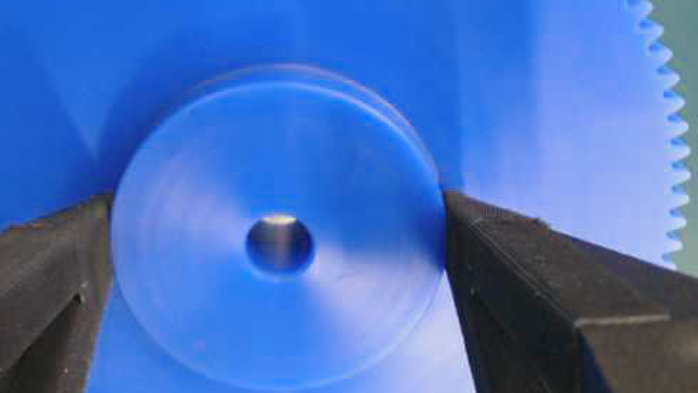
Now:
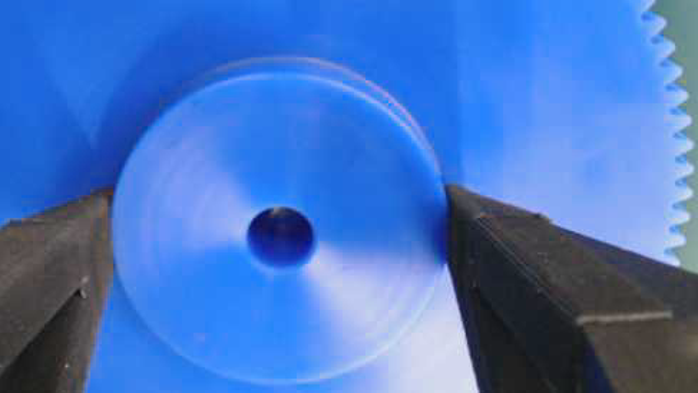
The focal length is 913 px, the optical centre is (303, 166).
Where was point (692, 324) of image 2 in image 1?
on the gripper
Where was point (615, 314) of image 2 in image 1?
on the gripper
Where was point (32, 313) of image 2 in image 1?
on the gripper
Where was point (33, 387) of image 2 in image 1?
on the gripper
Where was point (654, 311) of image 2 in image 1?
on the gripper
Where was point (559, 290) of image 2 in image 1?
on the gripper
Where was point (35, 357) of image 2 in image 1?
on the gripper
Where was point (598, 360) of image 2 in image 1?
on the gripper
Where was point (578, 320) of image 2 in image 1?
on the gripper
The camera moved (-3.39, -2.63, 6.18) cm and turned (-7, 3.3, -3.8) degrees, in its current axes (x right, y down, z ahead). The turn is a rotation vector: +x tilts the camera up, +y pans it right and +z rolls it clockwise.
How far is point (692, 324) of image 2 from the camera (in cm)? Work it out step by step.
Same point in image 1: it moves with the camera, so can't triangulate
Estimated depth ≈ 9.7 cm
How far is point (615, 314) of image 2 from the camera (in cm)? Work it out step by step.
Same point in image 1: it moves with the camera, so can't triangulate
Estimated depth ≈ 10.1 cm
